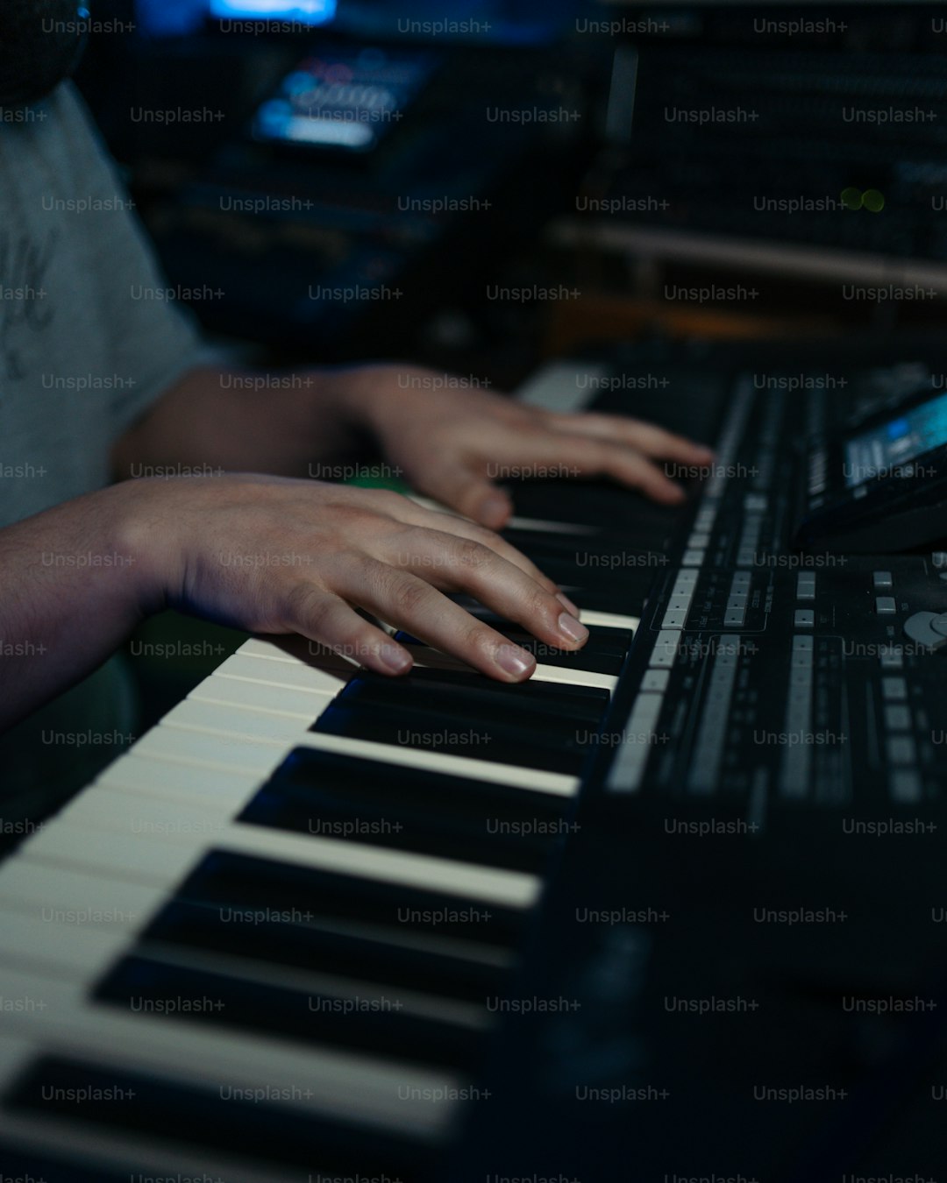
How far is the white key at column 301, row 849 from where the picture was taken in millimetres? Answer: 401
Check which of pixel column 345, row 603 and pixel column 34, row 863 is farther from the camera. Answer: pixel column 345, row 603
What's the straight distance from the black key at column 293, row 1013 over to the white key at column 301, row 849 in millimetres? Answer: 48
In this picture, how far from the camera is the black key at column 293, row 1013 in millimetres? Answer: 363
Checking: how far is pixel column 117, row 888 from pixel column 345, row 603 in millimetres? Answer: 124
